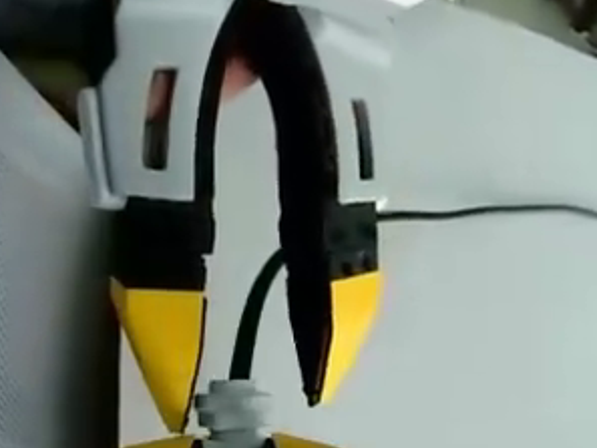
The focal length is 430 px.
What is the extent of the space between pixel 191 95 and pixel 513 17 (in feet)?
9.58

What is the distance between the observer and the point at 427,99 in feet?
1.30

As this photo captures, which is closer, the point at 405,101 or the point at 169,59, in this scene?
the point at 169,59

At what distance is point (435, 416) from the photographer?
0.25 m

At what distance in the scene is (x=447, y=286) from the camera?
0.30m

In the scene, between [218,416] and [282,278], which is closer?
[218,416]

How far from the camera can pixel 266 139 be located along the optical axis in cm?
32.3

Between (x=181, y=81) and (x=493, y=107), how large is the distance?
417mm

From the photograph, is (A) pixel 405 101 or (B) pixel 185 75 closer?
(B) pixel 185 75

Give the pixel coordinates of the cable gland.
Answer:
(224, 426)

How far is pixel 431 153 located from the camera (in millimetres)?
359

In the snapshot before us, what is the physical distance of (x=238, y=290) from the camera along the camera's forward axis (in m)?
0.26

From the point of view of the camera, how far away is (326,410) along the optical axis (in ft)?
0.77

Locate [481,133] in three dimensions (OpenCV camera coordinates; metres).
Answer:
(0.187, -0.089, 0.395)

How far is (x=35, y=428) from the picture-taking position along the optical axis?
185 mm

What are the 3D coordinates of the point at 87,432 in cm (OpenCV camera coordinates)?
(-12.2, 12.8, 21.1)

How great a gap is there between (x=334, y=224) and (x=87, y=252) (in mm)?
204

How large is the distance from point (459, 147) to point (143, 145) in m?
0.34
